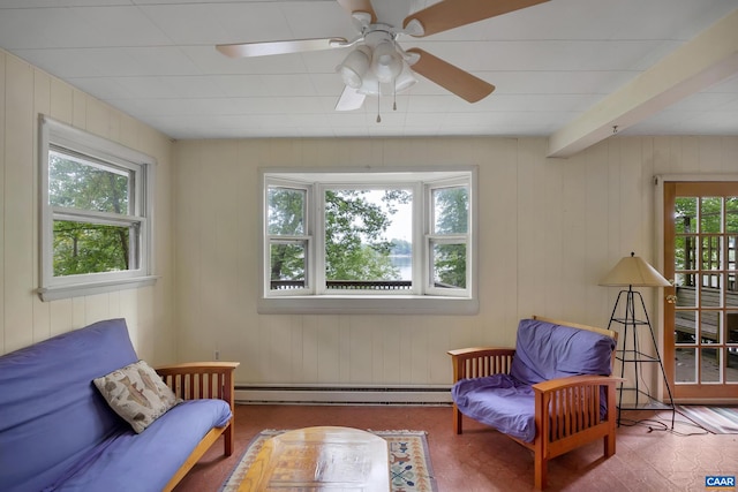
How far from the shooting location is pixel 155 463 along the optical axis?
163cm

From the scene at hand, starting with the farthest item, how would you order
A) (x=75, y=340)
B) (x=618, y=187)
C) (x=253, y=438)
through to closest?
(x=618, y=187)
(x=253, y=438)
(x=75, y=340)

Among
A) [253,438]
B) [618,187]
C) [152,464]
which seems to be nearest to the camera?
[152,464]

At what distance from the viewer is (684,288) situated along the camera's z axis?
307 centimetres

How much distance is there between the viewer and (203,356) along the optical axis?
321cm

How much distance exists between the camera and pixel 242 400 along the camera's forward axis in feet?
10.4

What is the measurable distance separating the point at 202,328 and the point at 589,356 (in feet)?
10.3

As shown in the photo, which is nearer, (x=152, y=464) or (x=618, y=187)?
(x=152, y=464)

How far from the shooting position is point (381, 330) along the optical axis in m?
3.19

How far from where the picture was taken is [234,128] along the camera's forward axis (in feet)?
9.62

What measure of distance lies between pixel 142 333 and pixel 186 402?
0.93m

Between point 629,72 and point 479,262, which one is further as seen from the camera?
point 479,262

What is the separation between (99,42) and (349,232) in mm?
2292

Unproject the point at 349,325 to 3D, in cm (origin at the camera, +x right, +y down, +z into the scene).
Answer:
(-17, 73, 320)

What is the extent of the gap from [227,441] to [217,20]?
2.48m

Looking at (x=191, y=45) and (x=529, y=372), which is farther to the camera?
(x=529, y=372)

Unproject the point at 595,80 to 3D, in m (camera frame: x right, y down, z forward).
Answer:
(1.35, -0.99, 2.07)

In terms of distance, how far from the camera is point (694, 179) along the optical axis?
3059 mm

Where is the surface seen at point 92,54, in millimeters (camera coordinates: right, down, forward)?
(-1452, -1006, 1832)

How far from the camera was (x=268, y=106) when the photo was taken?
2.48 meters

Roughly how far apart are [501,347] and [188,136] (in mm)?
3348

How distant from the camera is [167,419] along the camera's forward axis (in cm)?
195

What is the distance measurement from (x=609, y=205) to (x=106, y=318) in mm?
4132
